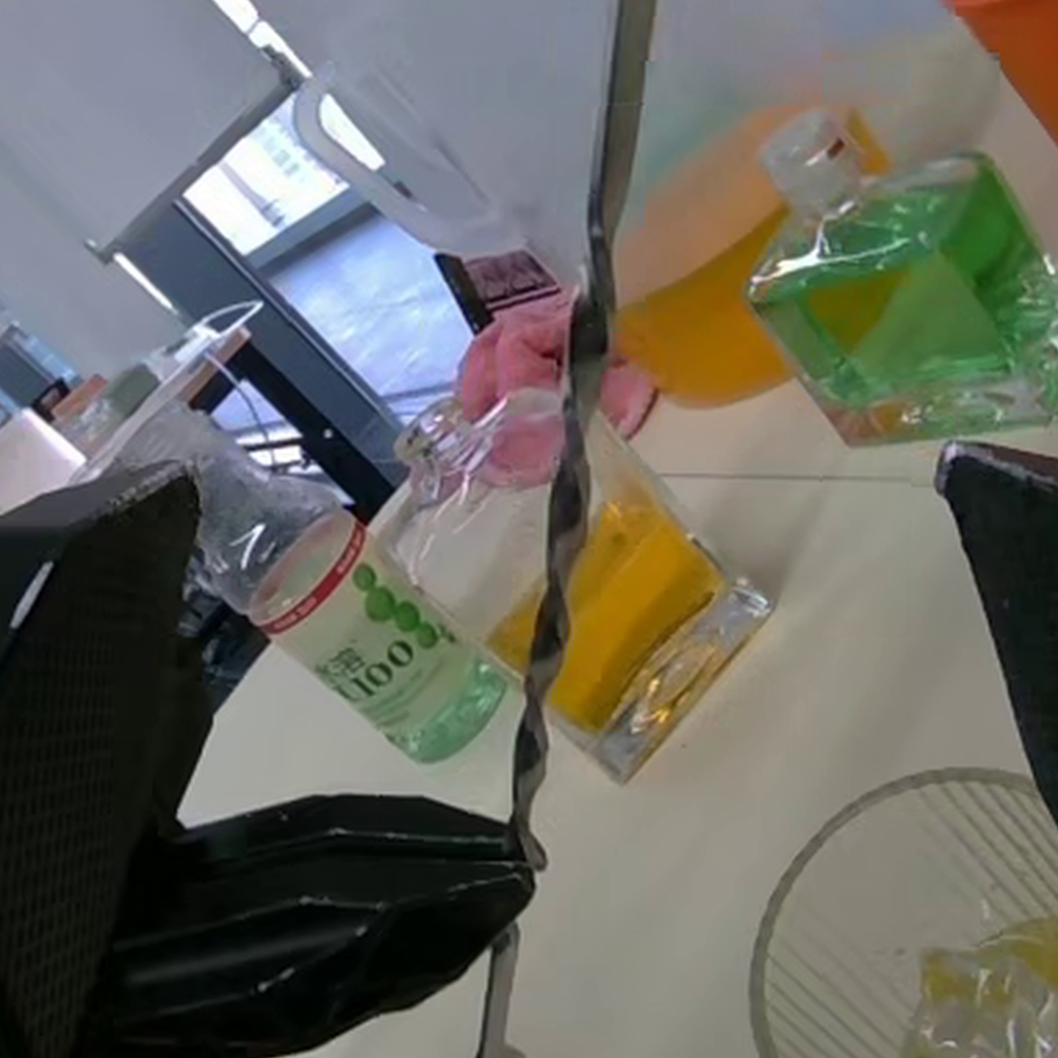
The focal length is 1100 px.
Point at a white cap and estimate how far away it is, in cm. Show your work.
Pixel: (810, 159)
Edge pixels: (787, 122), (840, 203)
Size in the image = sqrt((840 - 787)^2 + (203 - 122)^2) = 97 px
True size ≈ 3.6 cm
Depth = focal length * true size / size in the image = 1100 * 3.6 / 97 = 40.8 cm
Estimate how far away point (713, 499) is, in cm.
49.1
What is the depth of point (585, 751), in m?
0.40
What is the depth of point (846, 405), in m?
0.43
